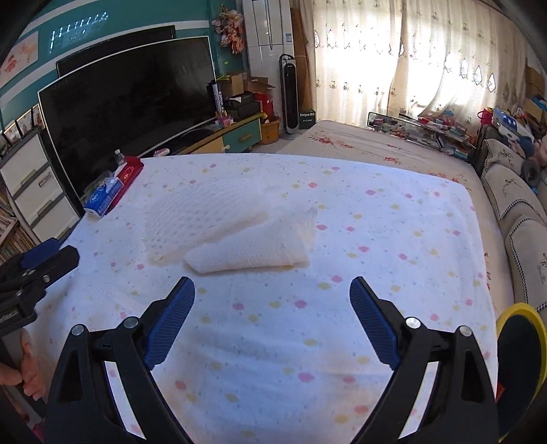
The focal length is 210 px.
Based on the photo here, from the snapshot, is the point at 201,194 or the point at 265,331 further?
the point at 201,194

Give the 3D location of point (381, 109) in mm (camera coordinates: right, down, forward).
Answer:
(1296, -1345, 1975)

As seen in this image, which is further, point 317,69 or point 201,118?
point 317,69

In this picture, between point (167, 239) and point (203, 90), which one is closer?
point (167, 239)

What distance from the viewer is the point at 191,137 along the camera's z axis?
1471mm

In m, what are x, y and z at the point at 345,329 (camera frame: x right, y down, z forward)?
(0.055, 0.079, 0.135)

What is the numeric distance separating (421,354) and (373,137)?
210.2 centimetres

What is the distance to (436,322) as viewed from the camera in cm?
12.0

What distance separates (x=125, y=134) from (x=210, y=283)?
1.545 m

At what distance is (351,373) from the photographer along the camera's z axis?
0.110 metres

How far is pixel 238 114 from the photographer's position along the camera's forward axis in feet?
5.494

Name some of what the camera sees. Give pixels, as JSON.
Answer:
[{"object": "sofa", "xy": [520, 219]}, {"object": "yellow-rimmed black bin", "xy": [520, 355]}]

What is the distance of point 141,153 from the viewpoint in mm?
1305

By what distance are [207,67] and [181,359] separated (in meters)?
2.029

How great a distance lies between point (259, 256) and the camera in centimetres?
19.0

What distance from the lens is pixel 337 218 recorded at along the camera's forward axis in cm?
21.3

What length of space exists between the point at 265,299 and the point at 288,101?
2266 mm

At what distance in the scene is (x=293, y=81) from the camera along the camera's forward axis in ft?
5.956
